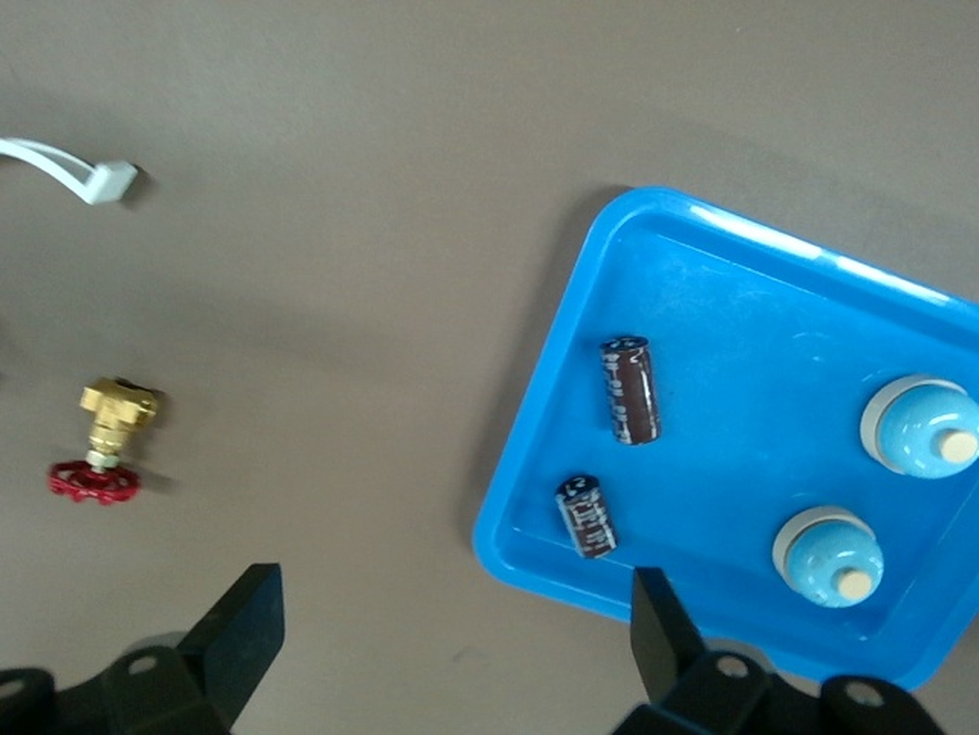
After trading the spots of the brown capacitor near (627, 366) and the white curved clip near (103, 182), which way would the white curved clip near (103, 182) have moved in the picture, left or right?
Answer:
right
Told to pick the object farther right in the photo, which should the robot choose: the brown capacitor near (627, 366) or the white curved clip near (103, 182)?
Answer:
the brown capacitor
If the blue tray near (776, 333) gets towed away from the middle of the image, which side goes last, right or left?
Answer:
left
